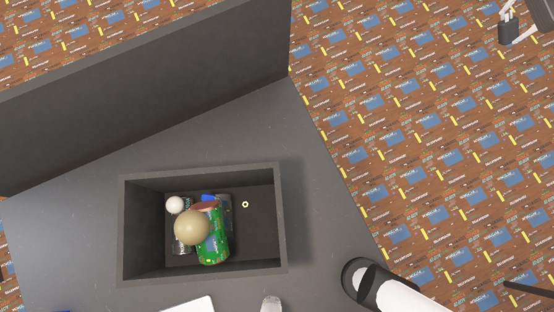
What's the 3D distance the surface at (x=256, y=271) to the plug at (x=507, y=28) (centimetres)? Tell me briefly.

Estimated: 63.3 centimetres.

Pick the farther one: the surface at (x=439, y=44) or the ball at (x=191, y=227). Tell me briefly.

That's the surface at (x=439, y=44).

How far from the camera would you say the can at (x=216, y=236) is (centimetres)? Tell me briefly.

67.1 centimetres.

Which has the larger distance to the camera, the surface at (x=172, y=259) or the surface at (x=256, y=271)? Tell me briefly.

Looks like the surface at (x=172, y=259).

Determine whether the surface at (x=86, y=109) or the surface at (x=465, y=143) is closer to the camera. Tell me briefly.

The surface at (x=86, y=109) is closer to the camera.

camera to the surface at (x=212, y=245) distance pls
In centimetres, please. Tell me briefly.

I'd estimate 66.9 centimetres.

